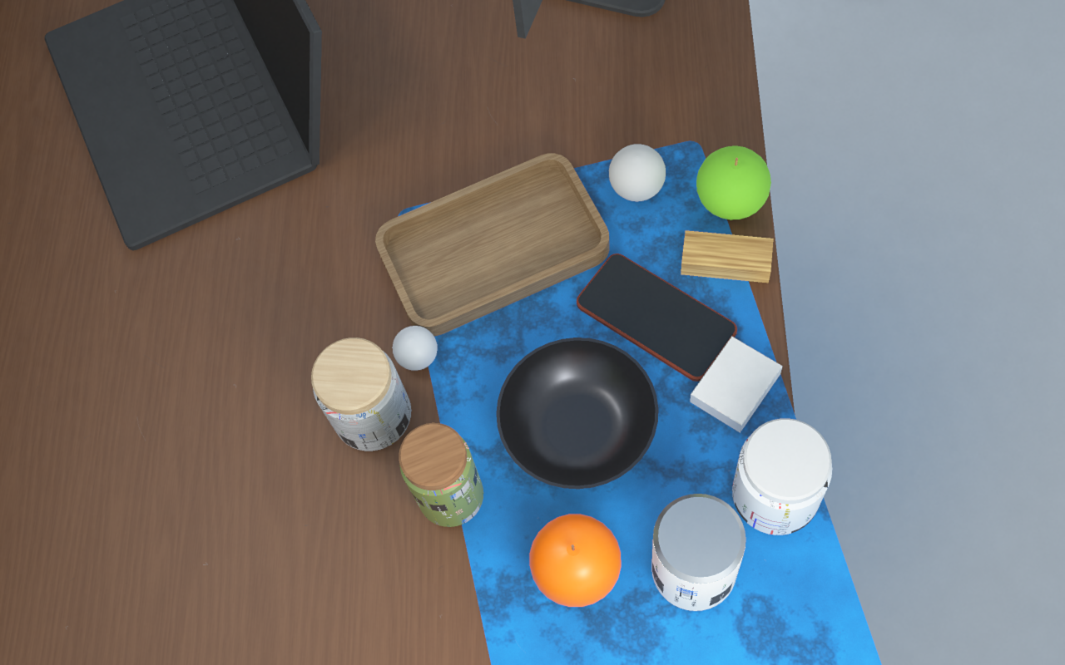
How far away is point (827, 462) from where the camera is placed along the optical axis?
1.01 m

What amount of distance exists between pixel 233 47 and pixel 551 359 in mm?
526

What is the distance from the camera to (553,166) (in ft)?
4.13

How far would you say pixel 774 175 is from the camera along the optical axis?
2.10m

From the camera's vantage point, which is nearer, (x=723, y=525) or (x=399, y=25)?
(x=723, y=525)

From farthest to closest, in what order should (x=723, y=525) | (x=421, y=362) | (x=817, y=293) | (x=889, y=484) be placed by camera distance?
(x=817, y=293)
(x=889, y=484)
(x=421, y=362)
(x=723, y=525)

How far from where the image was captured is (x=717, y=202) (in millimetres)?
1183

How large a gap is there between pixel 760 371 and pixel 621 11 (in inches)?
17.89

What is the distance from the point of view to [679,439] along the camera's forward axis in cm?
113.4

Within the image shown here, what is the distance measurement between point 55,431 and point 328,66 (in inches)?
19.03

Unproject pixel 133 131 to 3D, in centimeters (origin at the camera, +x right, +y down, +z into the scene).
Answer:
(-42.8, -21.6, 131.6)

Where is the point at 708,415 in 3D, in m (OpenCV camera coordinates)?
(0.164, 0.077, 1.141)

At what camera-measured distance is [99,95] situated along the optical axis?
1340mm

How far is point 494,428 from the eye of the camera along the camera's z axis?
115.2 cm

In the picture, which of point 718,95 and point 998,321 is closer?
point 718,95

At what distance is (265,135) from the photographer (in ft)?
4.26

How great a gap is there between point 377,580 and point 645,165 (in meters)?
0.47
